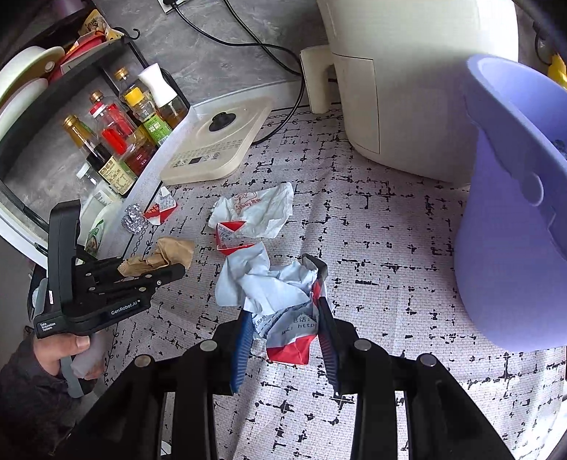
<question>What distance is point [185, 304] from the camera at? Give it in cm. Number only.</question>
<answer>22.2</answer>
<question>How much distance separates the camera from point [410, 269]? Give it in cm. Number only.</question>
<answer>17.3</answer>
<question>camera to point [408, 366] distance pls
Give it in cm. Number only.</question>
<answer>6.4</answer>
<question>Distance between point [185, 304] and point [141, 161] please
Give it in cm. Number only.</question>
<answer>32.8</answer>
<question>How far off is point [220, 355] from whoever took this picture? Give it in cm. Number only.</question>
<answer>7.3</answer>
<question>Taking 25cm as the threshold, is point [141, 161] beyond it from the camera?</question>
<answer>yes</answer>
